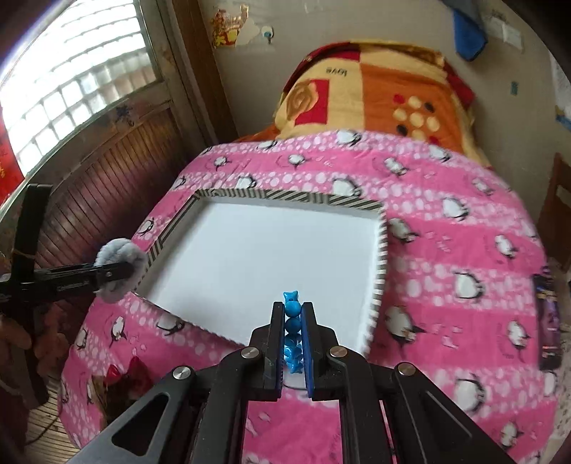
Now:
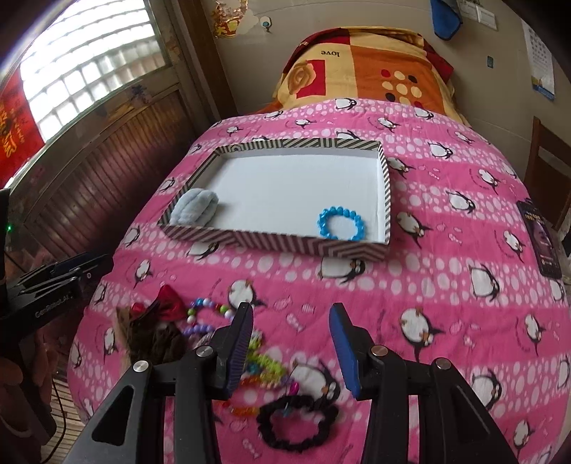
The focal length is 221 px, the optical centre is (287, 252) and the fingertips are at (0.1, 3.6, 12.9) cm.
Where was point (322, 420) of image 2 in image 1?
out of view
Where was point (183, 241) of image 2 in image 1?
[154, 307]
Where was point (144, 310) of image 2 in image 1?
[118, 376]
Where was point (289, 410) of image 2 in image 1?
out of view
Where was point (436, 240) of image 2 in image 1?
[426, 345]
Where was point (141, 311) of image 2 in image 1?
[116, 376]
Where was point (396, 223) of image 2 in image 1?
[383, 322]
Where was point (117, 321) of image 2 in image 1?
[93, 387]
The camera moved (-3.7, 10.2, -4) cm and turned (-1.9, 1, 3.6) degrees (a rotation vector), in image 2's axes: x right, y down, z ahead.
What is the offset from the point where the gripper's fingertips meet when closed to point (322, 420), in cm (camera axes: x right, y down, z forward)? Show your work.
Match in image 1: out of view, so can't triangulate
Estimated depth ~ 14.4 cm
Right of the camera ~ 3.0 cm
Down from the camera ~ 14.1 cm
From the fingertips = (right, down, depth) - fingertips = (3.0, 14.1, 14.4) - (0.1, 3.6, 12.9) = (2.9, 10.5, 1.5) cm
Between the fingers? no
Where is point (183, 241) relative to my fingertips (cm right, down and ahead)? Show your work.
Match in image 1: (154, 307)
Lens distortion: too large to triangulate
Estimated depth ~ 31.6 cm
Right of the camera ~ -16.1 cm
Down from the camera ~ -1.8 cm
From the fingertips = (right, down, depth) - fingertips = (-16.1, -1.8, 31.6) - (0.1, 3.6, 12.9) = (-16.2, -5.4, 18.7) cm
Between the fingers? no
